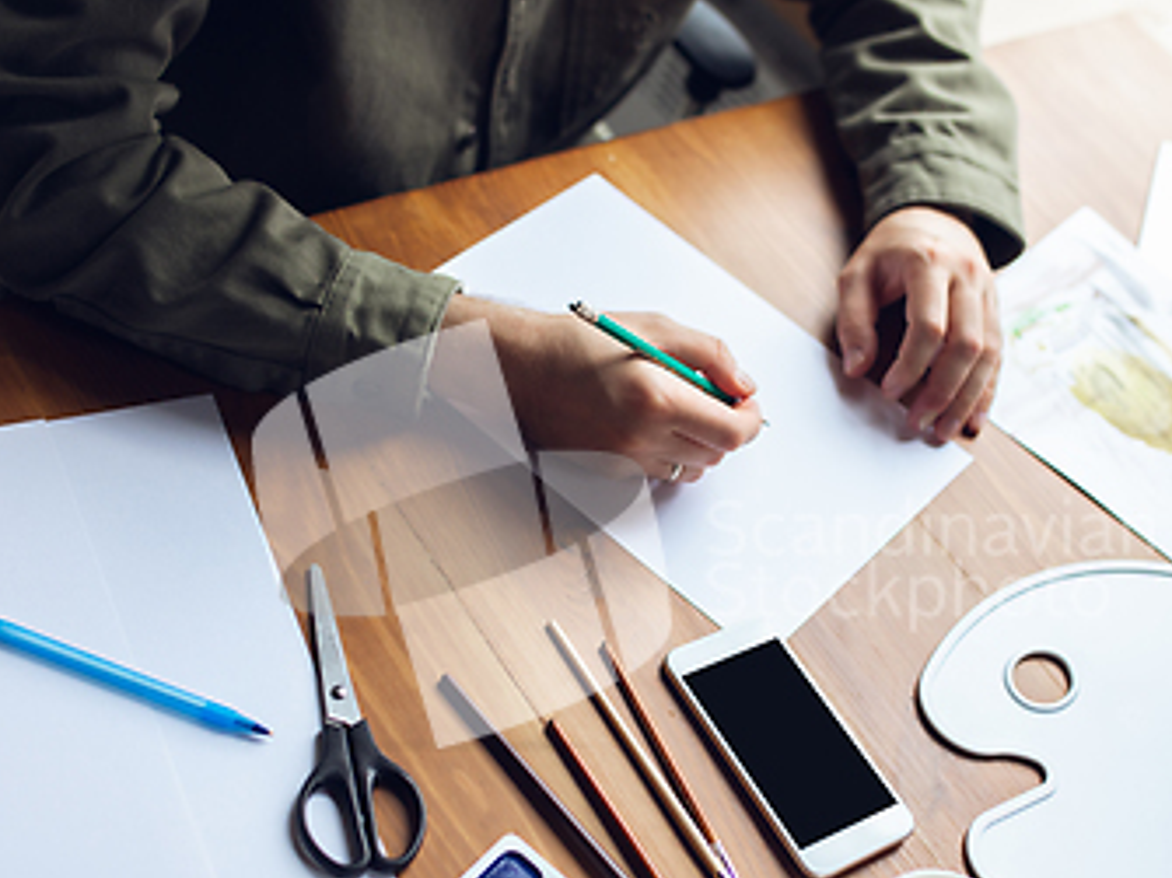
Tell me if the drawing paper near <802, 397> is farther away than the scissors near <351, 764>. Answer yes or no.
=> Yes
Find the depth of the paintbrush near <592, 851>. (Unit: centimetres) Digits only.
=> 65.8
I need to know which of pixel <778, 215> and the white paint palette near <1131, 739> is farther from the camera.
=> pixel <778, 215>
